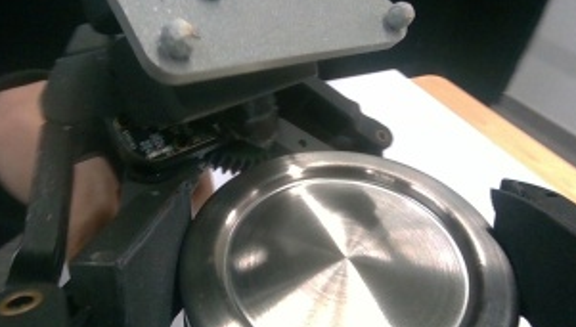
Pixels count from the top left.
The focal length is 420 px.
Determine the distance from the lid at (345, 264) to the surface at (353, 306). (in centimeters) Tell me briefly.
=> Around 0.9 cm.
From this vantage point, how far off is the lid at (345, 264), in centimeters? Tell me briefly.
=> Approximately 7.8 cm.
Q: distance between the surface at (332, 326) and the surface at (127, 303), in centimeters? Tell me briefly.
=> The distance is about 3.3 cm.
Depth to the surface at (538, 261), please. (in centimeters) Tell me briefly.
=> The camera is 7.8 cm from the surface at (538, 261).
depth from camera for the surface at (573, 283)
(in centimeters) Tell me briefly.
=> It's roughly 7.0 cm from the lens.
